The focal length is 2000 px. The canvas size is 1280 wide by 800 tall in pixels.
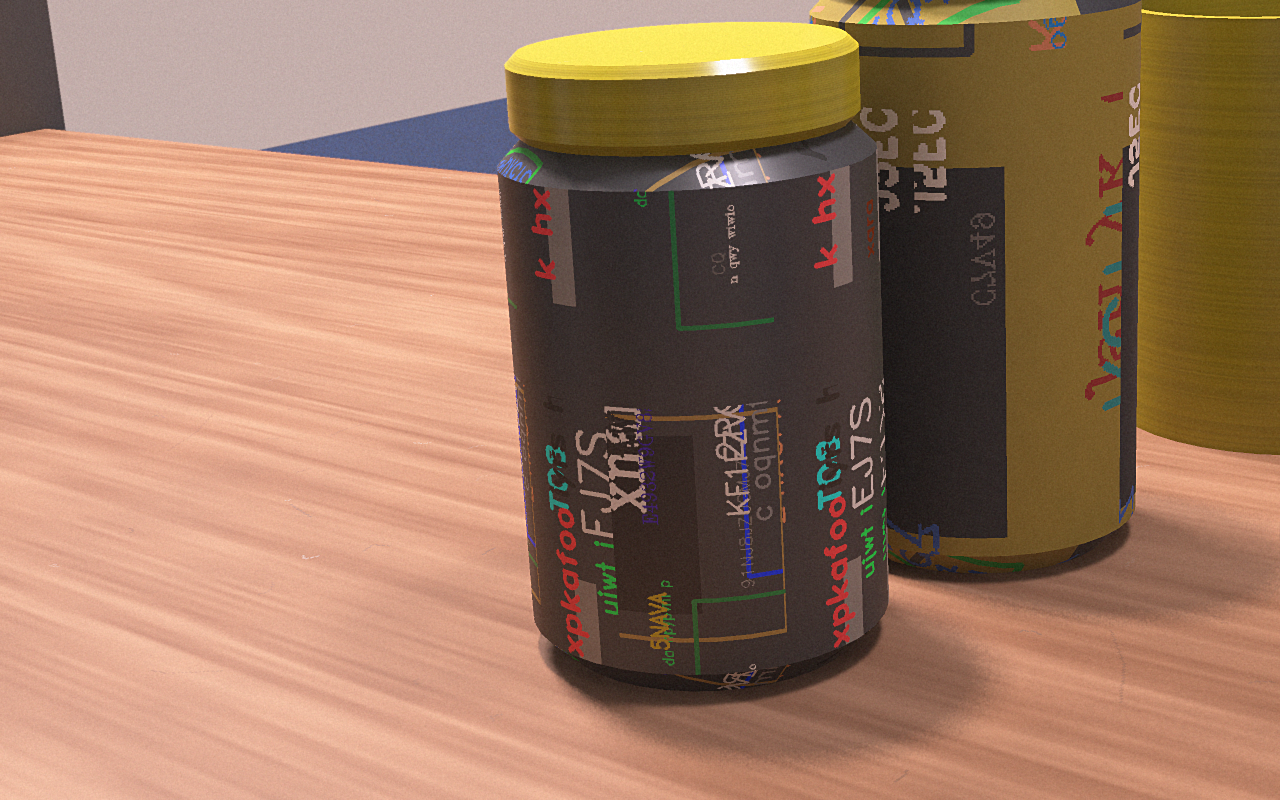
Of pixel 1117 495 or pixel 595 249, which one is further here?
pixel 1117 495

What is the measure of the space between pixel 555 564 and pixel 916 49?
0.117 meters

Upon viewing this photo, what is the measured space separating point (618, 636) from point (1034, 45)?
0.133m

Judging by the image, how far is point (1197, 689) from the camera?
349mm

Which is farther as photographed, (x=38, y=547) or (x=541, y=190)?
(x=38, y=547)

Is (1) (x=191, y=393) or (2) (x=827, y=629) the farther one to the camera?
(1) (x=191, y=393)

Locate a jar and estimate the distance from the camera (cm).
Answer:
(697, 349), 33.6 cm

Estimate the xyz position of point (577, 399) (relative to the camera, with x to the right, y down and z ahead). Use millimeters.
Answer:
(-11, 0, 346)

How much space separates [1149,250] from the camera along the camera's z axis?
0.473m

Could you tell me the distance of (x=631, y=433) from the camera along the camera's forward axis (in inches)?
13.48

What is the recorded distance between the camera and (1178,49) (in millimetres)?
452

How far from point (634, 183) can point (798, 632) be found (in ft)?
0.281

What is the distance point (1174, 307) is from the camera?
0.469 meters

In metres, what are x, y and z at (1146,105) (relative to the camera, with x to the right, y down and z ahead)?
(0.117, -0.068, 0.465)

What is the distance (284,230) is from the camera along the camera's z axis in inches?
31.03

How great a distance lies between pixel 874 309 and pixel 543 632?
0.282ft

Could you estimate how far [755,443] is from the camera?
34.2cm

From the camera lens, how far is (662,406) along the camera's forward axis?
339 mm
